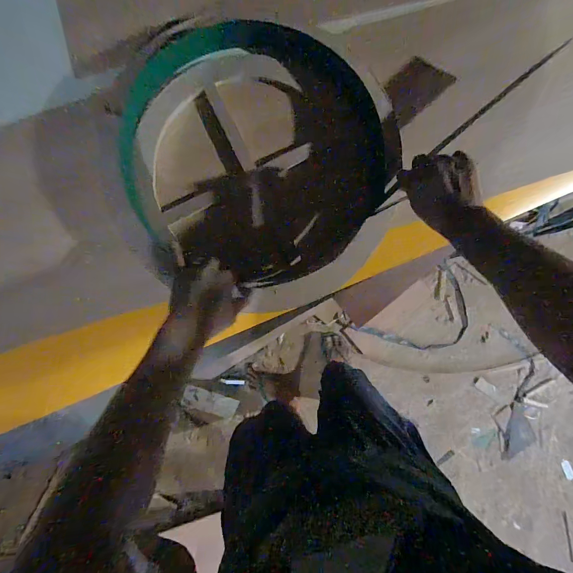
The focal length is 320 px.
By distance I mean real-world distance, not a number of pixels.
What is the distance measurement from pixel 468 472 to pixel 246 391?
39.68 inches

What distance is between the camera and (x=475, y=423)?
1.40 m

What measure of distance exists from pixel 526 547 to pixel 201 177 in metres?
1.90

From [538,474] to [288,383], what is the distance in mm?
1124

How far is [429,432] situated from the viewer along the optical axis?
138.8 centimetres

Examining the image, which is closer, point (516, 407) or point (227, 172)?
point (227, 172)

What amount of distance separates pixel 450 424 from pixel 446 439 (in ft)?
0.20

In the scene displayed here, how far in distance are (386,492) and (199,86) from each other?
728 mm

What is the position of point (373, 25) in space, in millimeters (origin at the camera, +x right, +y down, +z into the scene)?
(158, -473, 588)

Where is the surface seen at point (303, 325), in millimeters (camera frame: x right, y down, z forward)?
(73, 166, 1361)

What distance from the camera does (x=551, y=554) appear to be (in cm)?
133.5

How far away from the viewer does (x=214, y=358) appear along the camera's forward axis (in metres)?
1.35

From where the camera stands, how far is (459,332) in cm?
139.1

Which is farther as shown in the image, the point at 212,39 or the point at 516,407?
the point at 516,407

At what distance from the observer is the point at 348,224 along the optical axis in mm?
553

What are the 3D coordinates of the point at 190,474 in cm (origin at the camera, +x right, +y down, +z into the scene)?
(-38.2, 74.6, 128.7)

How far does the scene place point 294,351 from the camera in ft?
4.48

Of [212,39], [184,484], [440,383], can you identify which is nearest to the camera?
[212,39]

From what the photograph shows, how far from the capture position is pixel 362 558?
0.46 m

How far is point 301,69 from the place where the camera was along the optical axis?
21.79 inches

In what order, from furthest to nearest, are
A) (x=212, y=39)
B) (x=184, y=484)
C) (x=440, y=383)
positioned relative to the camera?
(x=440, y=383), (x=184, y=484), (x=212, y=39)

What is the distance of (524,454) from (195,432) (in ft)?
4.54
